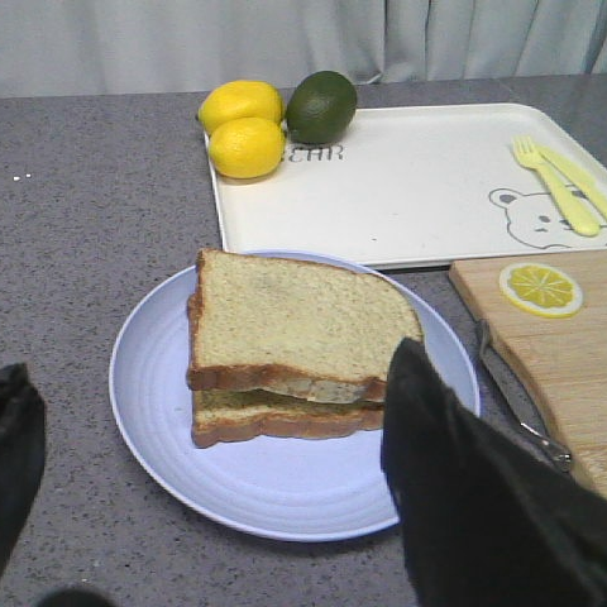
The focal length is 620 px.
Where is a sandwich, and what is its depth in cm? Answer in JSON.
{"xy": [287, 381], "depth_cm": 34.6}
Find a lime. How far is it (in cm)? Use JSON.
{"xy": [321, 106], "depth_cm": 61.3}
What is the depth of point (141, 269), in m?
0.503
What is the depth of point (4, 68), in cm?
71.6
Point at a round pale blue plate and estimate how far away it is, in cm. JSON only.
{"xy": [202, 488], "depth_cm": 34.2}
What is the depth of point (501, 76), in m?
0.800
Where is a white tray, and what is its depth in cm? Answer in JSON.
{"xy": [390, 191], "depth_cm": 58.8}
